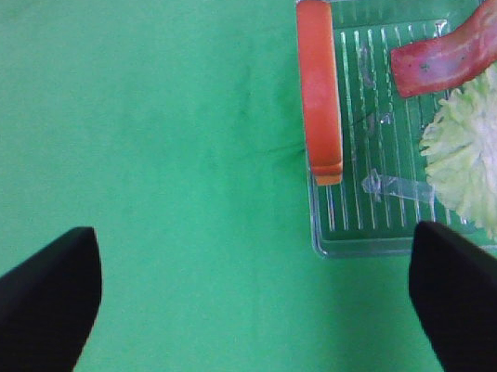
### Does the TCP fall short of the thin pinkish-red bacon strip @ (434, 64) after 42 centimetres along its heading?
No

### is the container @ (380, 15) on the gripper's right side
Yes

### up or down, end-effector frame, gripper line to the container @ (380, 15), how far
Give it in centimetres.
up: 3.2

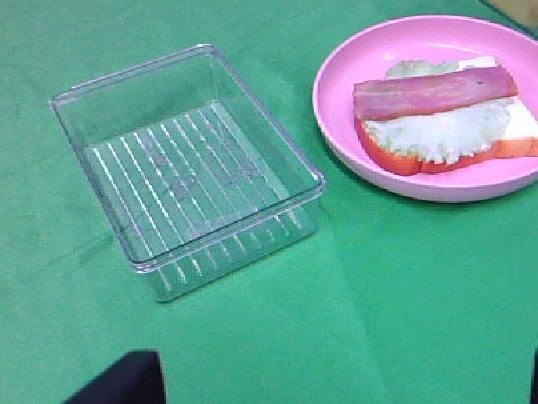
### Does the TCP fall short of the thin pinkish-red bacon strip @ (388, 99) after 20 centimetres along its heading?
Yes

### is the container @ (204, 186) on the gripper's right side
No

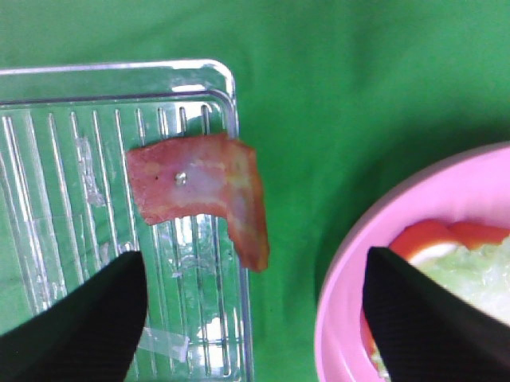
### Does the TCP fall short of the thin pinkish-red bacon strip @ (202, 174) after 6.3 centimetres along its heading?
Yes

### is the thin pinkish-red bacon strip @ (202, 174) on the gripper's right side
No

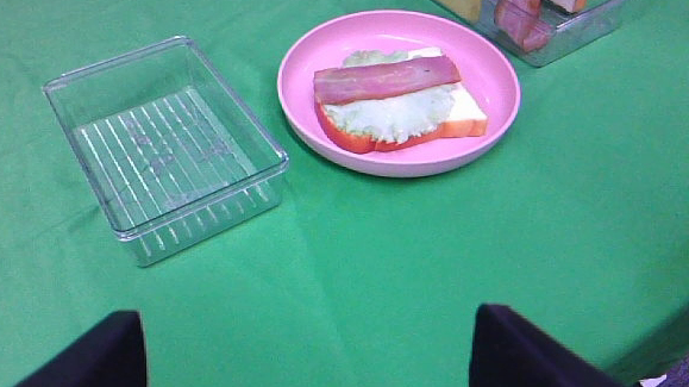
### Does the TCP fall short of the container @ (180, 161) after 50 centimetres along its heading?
No

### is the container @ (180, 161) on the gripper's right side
No

